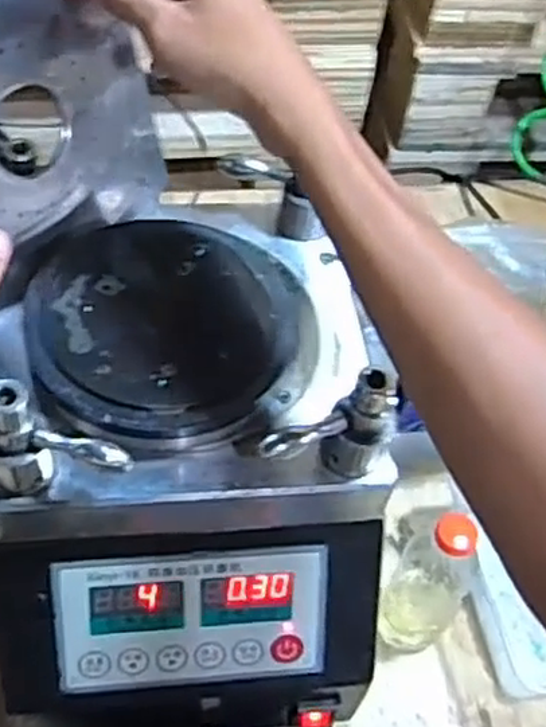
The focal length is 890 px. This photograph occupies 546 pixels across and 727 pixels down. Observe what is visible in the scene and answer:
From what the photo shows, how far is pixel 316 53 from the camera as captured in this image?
992 mm

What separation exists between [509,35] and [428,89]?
3.93 inches

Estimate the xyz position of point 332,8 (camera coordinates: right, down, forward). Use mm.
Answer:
(61, -363, 910)

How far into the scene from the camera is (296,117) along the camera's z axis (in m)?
0.39

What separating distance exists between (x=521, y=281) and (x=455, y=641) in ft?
0.95

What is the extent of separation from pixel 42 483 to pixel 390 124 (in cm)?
76.2

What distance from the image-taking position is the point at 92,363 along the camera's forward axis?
461 mm

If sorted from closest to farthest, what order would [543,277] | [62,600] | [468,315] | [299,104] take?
[468,315]
[299,104]
[62,600]
[543,277]

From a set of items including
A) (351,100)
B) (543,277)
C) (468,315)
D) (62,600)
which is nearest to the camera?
(468,315)

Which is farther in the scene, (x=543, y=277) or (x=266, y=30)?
(x=543, y=277)

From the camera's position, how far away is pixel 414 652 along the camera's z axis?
2.176 feet

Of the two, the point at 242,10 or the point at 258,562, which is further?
the point at 258,562

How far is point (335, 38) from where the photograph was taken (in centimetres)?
94.2

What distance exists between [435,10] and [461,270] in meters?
0.67

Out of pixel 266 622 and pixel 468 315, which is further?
pixel 266 622

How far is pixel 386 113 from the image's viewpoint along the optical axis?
3.520 ft

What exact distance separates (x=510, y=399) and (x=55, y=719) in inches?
14.33

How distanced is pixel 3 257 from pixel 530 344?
0.943 feet

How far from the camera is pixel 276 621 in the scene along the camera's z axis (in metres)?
0.52

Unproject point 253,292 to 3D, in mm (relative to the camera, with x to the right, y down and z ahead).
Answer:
(-11, -40, 501)

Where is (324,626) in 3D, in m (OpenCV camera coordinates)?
(0.030, 0.154, 0.523)

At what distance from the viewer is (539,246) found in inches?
28.60

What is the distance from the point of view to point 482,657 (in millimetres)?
665
